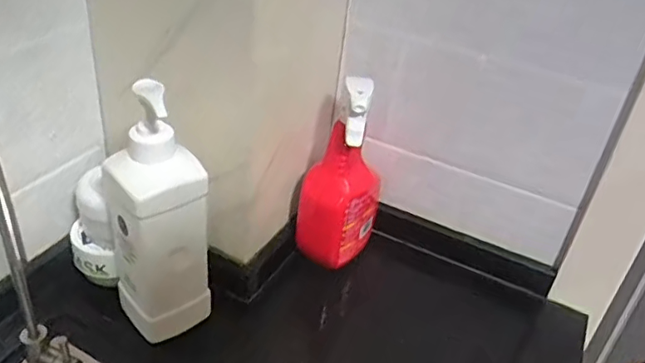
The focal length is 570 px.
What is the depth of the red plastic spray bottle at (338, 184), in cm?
69.7
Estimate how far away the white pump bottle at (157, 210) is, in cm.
57.2
